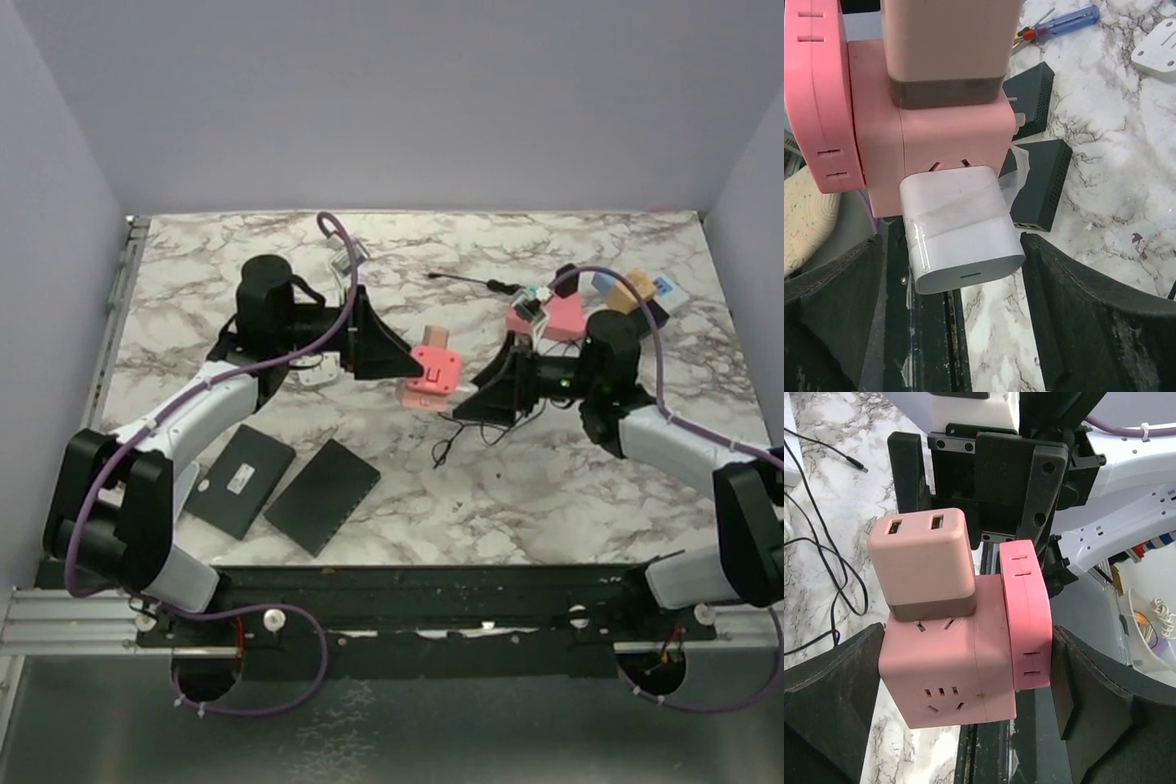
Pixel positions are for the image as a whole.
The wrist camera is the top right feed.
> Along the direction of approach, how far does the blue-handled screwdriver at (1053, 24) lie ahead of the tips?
The blue-handled screwdriver at (1053, 24) is 40.9 centimetres ahead.
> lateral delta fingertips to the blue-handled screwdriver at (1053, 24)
13.6 centimetres to the right, roughly.
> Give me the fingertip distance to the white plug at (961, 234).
Something like 3.9 centimetres.
